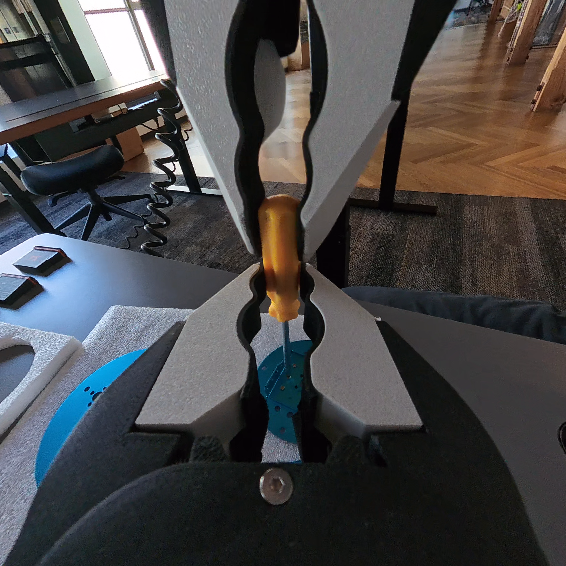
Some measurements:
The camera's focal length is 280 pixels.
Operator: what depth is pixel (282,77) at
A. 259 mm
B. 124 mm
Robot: B. 124 mm
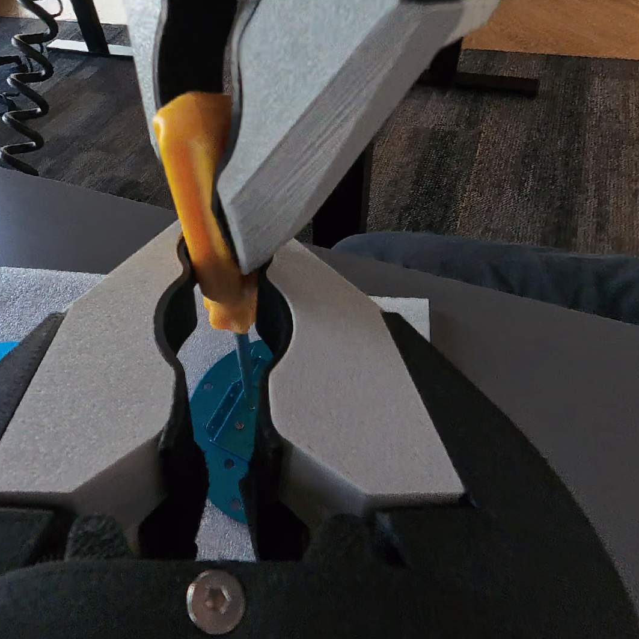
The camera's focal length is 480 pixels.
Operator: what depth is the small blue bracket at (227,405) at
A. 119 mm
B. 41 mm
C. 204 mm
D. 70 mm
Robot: C. 204 mm
